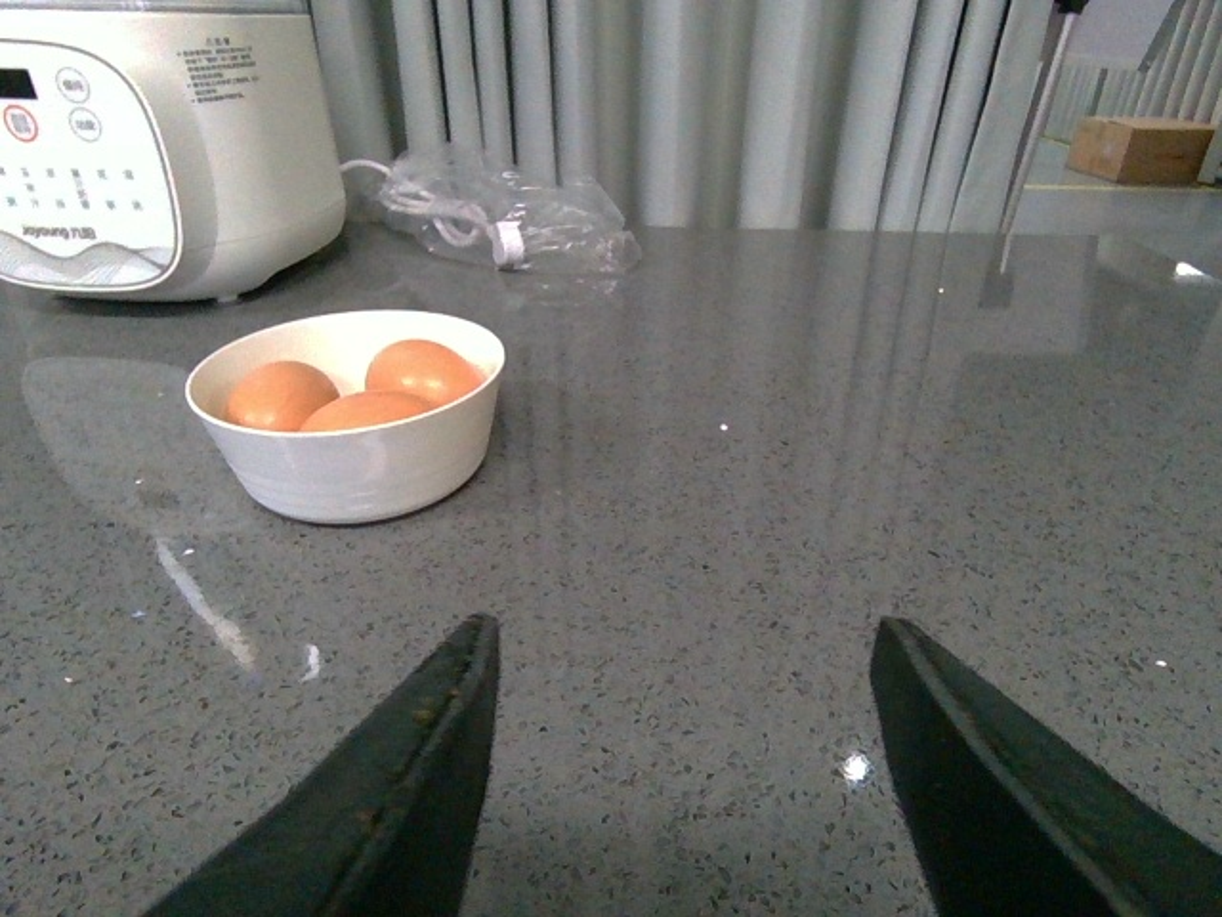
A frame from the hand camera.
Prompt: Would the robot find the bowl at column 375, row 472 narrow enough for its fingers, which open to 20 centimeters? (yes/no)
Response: yes

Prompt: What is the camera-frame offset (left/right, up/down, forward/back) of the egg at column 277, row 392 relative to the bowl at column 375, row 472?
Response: left 4.5 centimeters; up 3.0 centimeters; forward 2.4 centimeters

